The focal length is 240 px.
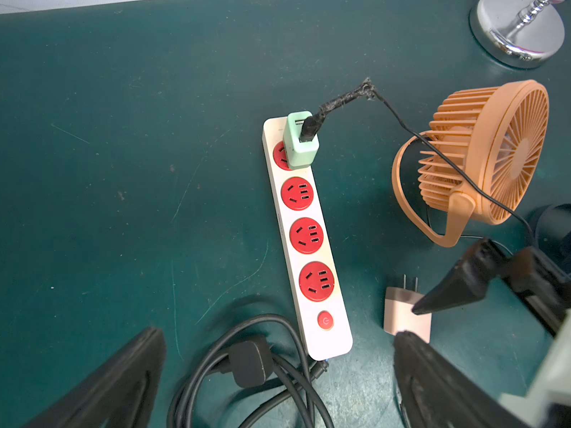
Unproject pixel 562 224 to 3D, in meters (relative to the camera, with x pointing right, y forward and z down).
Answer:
(0.365, 0.328, 0.012)

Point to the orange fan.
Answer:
(479, 155)

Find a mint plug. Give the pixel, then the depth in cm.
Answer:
[300,142], 22.9 cm

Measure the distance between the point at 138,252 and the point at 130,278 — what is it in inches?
0.99

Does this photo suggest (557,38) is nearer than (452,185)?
No

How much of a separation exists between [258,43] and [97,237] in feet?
1.02

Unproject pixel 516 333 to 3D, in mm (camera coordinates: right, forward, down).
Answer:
(267, 289, 129)

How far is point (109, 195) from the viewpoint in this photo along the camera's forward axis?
0.877ft

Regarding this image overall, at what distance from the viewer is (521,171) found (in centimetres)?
25.2

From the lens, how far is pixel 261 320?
23.1cm

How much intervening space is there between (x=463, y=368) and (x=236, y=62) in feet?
1.46

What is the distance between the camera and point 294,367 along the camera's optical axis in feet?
0.75

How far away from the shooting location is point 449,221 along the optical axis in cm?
25.6

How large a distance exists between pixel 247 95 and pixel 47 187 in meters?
0.25

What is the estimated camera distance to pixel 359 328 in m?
0.27

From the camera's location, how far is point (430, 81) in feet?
1.18

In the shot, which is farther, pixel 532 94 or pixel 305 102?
pixel 305 102

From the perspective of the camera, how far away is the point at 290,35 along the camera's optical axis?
350 millimetres

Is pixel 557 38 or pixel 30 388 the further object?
pixel 557 38
